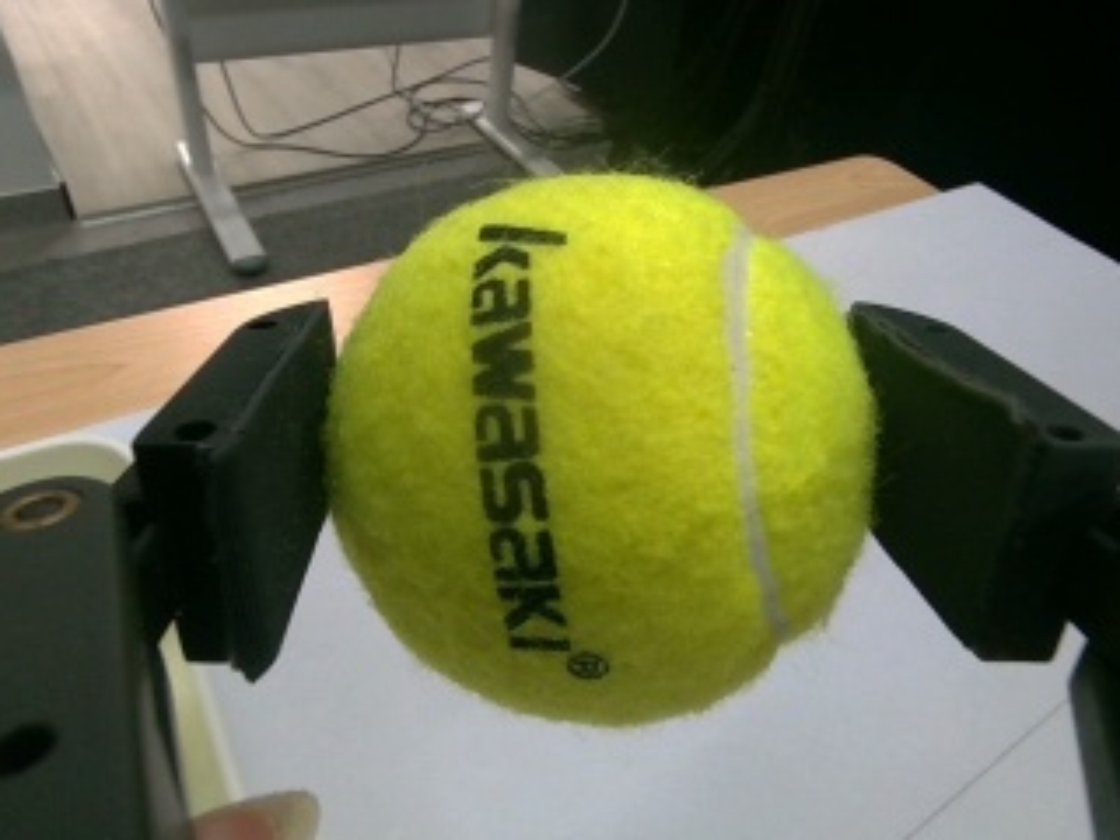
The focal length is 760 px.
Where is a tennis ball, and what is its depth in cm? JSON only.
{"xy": [603, 404], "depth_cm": 6.3}
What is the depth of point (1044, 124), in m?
1.262
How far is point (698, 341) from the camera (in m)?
0.064
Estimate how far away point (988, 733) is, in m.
0.285
